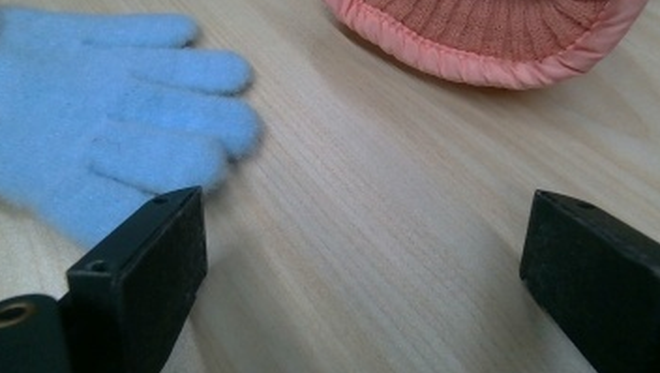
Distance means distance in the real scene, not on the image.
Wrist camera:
What is the direct line distance between the point at (432, 336) and the point at (158, 105)? A rough figure will do.
0.10 m
Quick one: depth of the point at (115, 19)? A rough figure will do.
0.14 m
Determine whether the point at (180, 115) or the point at (432, 336) is closer to the camera.
the point at (432, 336)
Estimate the true distance between the point at (8, 252) and the point at (64, 49). A rough figure will do.
0.07 m
So how far away from us is the point at (158, 105) in this picture? A rough figure will do.
0.12 m
Could you estimate how far the point at (64, 49) is from the camera? A rough figure will do.
0.13 m
